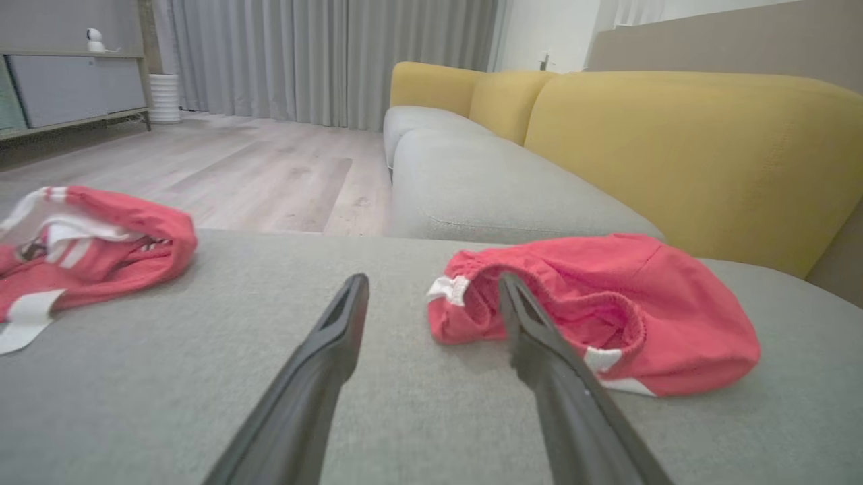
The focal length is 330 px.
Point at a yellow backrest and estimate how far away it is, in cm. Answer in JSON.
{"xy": [723, 150], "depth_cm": 64.1}
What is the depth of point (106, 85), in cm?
181.9
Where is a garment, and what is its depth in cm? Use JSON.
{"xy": [648, 356], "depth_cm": 22.5}
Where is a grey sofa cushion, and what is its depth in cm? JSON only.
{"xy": [481, 192], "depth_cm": 68.5}
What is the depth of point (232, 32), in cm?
294.5
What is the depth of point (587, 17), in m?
1.669
